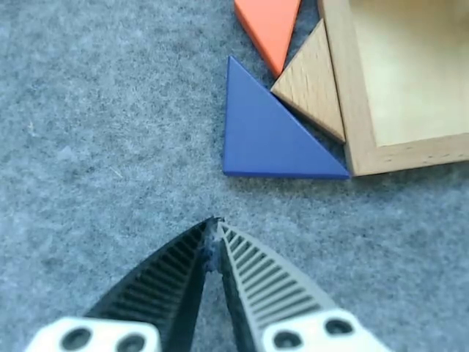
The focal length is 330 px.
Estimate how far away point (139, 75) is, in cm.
13.5
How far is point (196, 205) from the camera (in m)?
0.131
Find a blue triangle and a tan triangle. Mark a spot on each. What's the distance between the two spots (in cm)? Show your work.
Blue triangle: pixel (267, 144), depth ≈ 12.0 cm
Tan triangle: pixel (305, 86), depth ≈ 12.0 cm
Offset across the image ≈ 2.5 cm
Depth offset = 12.0 − 12.0 = 0.0 cm
Distance = √(offset across the image² + depth offset²) = √(2.5² + 0.0²) = 2.5 cm
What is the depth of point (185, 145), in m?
0.132
